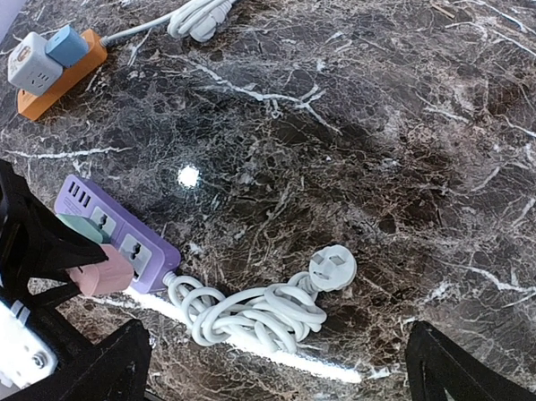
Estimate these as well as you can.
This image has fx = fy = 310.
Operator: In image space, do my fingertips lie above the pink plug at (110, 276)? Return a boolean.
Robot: False.
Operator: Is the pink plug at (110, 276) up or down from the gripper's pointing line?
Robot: Down.
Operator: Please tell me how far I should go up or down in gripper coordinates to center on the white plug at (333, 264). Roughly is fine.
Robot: Down by 6 cm.
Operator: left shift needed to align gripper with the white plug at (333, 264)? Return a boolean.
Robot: False
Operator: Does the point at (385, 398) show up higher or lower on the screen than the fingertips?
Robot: Lower.
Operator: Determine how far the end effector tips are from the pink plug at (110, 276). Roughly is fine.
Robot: About 17 cm.
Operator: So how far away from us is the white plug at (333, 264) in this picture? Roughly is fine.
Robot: About 22 cm.
